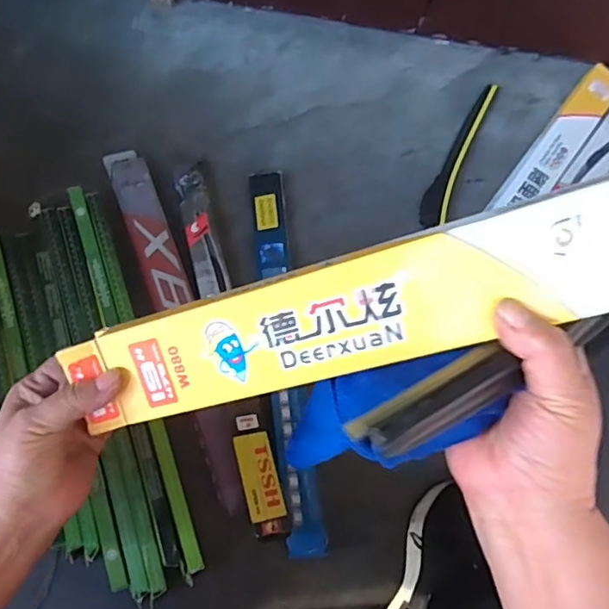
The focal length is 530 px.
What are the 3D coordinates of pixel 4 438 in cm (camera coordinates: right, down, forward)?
(-17.1, 7.7, 27.3)

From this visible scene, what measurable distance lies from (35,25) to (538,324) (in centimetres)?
102.5

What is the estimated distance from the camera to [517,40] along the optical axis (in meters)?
1.019

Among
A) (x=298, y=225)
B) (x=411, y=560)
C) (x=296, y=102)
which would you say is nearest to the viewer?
(x=411, y=560)

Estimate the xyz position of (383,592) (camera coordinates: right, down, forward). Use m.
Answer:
(0.098, 0.381, 0.699)

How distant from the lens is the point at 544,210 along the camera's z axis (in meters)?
0.262

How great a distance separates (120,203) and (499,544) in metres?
0.705

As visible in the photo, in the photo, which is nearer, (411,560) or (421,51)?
(411,560)

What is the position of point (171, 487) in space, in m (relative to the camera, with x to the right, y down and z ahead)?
(-0.180, 0.245, 0.674)

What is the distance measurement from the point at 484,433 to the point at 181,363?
0.163 meters

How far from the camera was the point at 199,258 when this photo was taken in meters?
0.789

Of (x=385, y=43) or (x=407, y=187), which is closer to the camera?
(x=407, y=187)

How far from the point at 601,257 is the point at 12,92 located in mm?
947

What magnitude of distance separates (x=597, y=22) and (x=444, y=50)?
9.22 inches

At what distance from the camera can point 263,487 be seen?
27.08 inches

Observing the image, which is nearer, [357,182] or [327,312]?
[327,312]

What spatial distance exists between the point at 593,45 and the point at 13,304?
102.9cm

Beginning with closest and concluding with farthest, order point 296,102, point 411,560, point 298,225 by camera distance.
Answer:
point 411,560 → point 298,225 → point 296,102

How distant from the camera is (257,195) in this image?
2.787 feet

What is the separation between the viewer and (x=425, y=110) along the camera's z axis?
3.154ft

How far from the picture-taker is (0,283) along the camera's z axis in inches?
28.23

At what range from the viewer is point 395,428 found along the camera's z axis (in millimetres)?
230

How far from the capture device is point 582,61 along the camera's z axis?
40.74 inches
